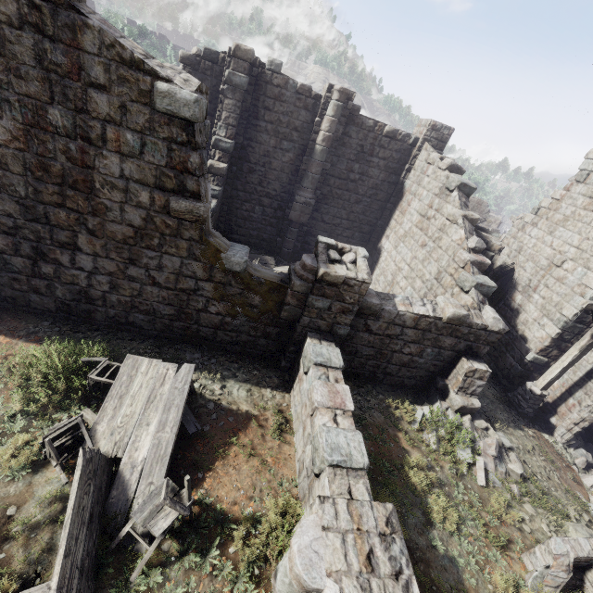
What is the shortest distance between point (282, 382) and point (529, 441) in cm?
855

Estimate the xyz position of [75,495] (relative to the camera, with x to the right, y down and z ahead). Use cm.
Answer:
(-305, 274, 409)

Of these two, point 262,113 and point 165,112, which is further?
point 262,113

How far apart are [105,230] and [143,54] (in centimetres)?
342

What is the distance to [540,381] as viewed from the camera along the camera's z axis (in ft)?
34.6

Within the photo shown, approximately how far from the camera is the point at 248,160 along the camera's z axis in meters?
14.4

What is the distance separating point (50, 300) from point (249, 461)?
20.4 ft

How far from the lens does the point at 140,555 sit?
13.9 feet

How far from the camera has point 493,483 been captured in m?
7.50

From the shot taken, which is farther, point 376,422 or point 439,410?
point 439,410

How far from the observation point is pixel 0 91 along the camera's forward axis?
5090mm

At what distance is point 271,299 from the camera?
761 centimetres

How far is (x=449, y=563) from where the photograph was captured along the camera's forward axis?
18.1ft

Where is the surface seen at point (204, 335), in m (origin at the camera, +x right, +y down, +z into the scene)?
(-2.55, 1.09, 8.20)

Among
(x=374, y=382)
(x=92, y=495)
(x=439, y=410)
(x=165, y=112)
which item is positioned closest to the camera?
(x=92, y=495)

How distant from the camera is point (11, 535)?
4031mm

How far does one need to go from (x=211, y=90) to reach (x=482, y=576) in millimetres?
17429

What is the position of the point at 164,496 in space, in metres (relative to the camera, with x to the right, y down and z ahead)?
(-1.91, 2.89, 4.29)

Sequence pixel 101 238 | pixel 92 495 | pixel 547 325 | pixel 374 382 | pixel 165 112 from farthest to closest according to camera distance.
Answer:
pixel 547 325 > pixel 374 382 > pixel 101 238 > pixel 165 112 > pixel 92 495

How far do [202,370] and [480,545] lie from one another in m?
7.07

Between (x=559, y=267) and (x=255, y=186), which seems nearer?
(x=559, y=267)

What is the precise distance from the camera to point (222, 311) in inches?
307

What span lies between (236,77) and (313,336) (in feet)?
35.7
